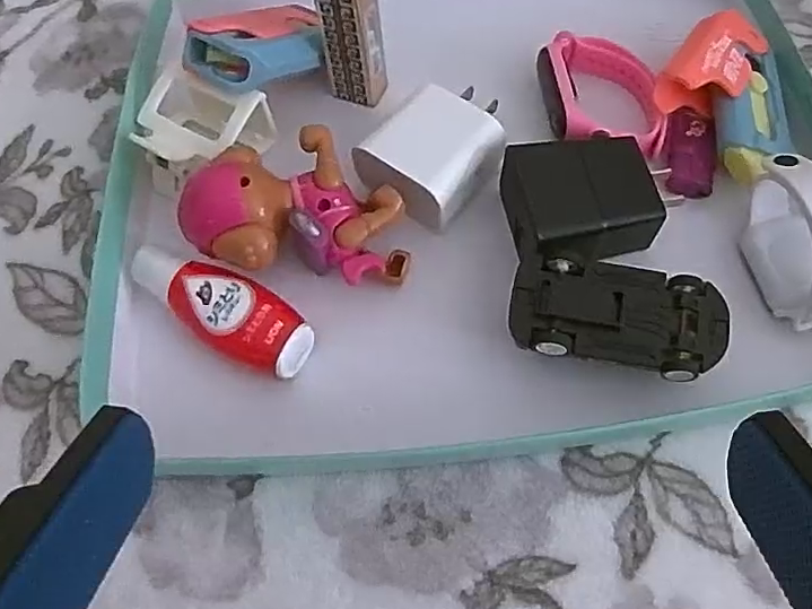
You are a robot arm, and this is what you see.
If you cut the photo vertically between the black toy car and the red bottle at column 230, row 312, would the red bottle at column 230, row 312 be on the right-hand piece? No
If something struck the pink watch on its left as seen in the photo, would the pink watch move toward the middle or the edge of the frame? The edge
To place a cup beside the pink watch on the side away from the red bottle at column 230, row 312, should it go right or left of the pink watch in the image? Right
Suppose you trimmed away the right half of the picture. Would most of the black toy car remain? No
